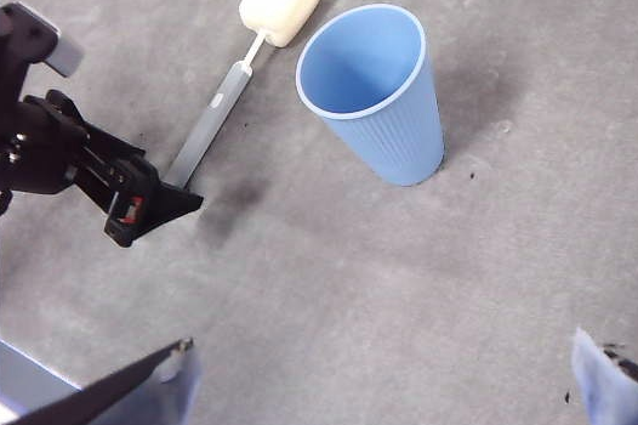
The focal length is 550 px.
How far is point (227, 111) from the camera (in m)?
0.50
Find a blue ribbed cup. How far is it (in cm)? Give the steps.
Position in the image: (364, 75)
Endpoints: (351, 9), (383, 179)
Span in pixels = sqrt((383 - 351)^2 + (179 - 9)^2) = 173 px
Actual span ≈ 11.4 cm
Depth = focal length * actual span / span in pixels = 550 * 11.4 / 173 = 36.2 cm
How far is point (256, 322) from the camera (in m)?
0.40
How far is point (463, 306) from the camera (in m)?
0.36
